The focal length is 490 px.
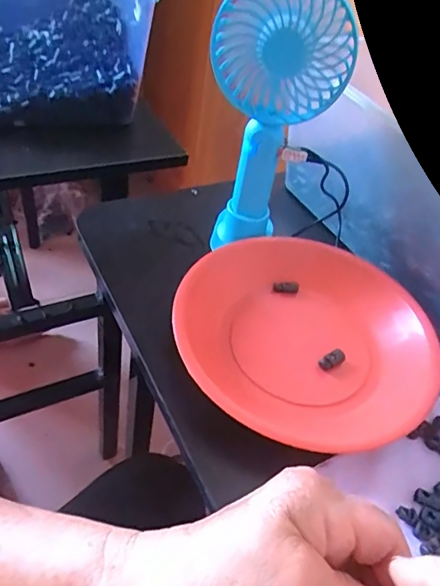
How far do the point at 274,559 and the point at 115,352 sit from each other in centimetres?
61.9

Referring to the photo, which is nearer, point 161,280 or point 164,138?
point 161,280

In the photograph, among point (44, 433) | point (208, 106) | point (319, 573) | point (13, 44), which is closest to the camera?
point (319, 573)

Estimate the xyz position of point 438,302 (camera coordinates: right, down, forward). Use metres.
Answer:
(0.177, 0.008, 0.395)

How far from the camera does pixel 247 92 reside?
0.37 meters

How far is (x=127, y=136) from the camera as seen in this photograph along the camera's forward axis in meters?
0.59

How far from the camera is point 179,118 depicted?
4.496 feet

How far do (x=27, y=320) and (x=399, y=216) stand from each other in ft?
1.61

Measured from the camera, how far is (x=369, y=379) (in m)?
0.36

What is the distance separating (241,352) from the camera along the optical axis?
0.37 m

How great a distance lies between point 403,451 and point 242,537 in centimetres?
17.4

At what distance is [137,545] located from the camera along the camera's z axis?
0.21 m

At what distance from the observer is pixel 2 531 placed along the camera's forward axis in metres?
0.23

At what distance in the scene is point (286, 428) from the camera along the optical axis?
0.31 meters

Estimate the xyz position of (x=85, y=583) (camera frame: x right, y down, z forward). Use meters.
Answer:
(-0.054, 0.117, 0.203)

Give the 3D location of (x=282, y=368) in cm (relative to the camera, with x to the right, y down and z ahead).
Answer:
(4.6, 5.6, 36.6)

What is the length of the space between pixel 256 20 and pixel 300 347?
239 millimetres

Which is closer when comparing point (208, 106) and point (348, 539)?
point (348, 539)

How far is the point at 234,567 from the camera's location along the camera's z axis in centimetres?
19.0

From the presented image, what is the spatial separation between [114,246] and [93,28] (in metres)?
0.34

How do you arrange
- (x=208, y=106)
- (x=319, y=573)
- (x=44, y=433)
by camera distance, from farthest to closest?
(x=208, y=106) > (x=44, y=433) > (x=319, y=573)

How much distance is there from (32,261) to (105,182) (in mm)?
1086

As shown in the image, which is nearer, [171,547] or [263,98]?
[171,547]
